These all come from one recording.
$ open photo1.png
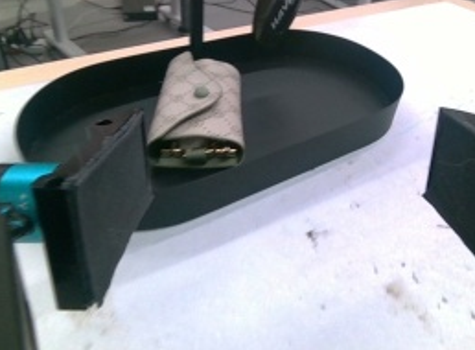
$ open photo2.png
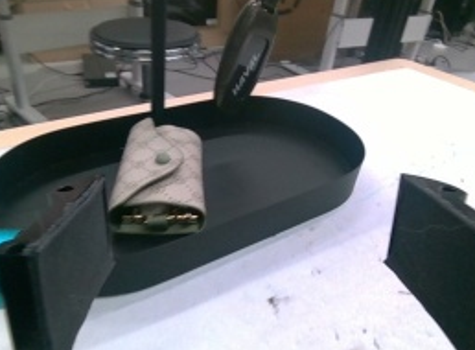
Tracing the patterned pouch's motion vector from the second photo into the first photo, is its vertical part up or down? up
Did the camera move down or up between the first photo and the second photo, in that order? up
